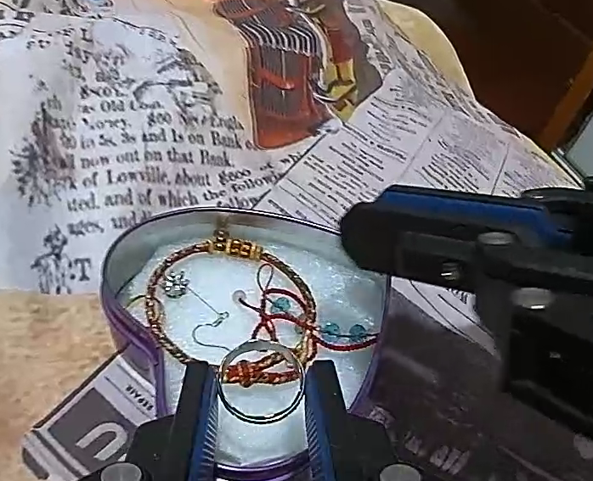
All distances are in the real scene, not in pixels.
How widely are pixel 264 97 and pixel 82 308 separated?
6.10 inches

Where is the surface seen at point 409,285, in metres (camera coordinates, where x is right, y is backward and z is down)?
(0.048, -0.218, 0.019)

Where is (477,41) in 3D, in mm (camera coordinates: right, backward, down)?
(687, -1781, -746)

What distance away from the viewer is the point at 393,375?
0.190 m

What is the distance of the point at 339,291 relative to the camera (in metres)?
0.182

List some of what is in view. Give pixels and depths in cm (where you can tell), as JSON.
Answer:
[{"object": "heart-shaped tin", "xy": [127, 333], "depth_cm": 15.8}, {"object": "silver ring", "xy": [263, 393]}]

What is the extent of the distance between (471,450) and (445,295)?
0.071 meters

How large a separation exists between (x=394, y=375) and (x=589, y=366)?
127 mm

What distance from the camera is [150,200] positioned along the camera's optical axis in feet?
0.716

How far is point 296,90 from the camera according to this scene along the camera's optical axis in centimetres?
30.2

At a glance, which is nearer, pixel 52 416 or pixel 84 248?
pixel 52 416

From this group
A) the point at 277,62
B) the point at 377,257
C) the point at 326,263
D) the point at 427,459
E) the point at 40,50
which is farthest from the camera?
the point at 277,62

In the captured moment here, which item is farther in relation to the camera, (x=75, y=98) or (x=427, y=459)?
(x=75, y=98)

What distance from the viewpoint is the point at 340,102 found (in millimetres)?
305

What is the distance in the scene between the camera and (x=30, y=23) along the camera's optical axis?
0.237 m

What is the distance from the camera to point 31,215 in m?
0.184

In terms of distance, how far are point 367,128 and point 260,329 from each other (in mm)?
153

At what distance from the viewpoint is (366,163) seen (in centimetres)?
26.1
